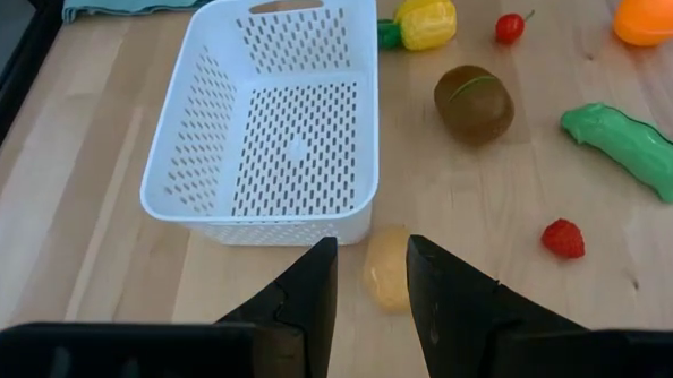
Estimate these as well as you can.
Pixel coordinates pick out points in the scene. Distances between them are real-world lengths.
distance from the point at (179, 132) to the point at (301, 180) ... 99 millimetres
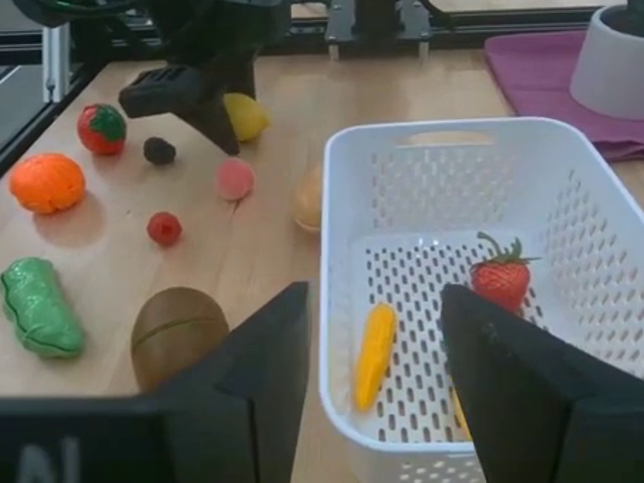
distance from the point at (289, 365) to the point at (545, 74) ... 516 millimetres
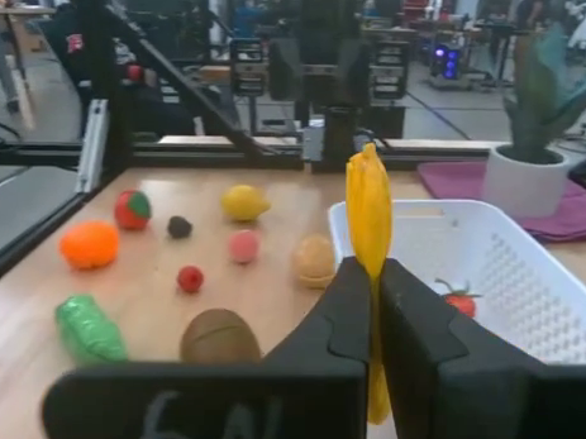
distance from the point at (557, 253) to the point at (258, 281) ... 339 millimetres
